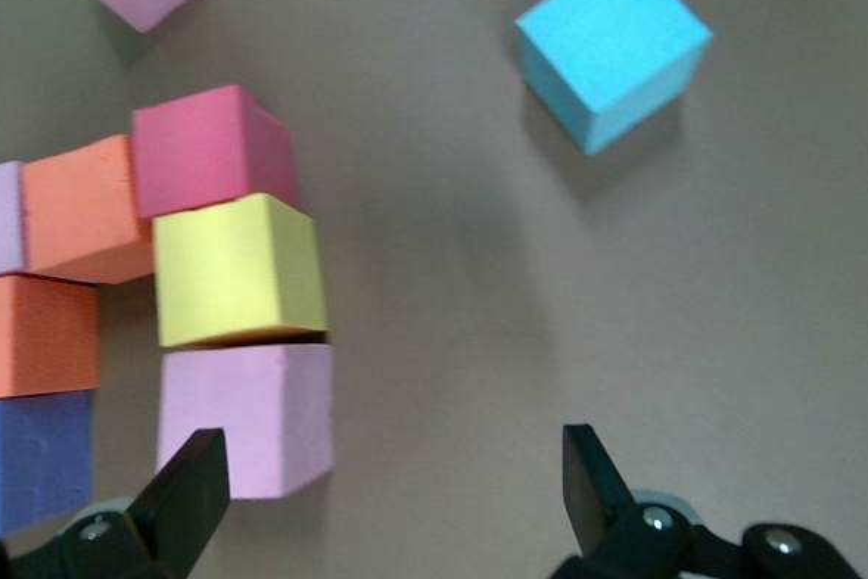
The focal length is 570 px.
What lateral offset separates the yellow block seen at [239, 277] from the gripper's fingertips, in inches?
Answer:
3 in left, more or less.
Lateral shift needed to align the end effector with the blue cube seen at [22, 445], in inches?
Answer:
Just about 8 in left.
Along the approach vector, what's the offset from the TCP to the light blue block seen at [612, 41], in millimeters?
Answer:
101 mm ahead.
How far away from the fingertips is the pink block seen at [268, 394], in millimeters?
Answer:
I estimate 103 mm.
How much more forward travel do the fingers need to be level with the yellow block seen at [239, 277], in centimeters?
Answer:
About 10 cm, forward only.
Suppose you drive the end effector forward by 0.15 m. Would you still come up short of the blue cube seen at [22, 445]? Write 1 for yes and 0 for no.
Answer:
0
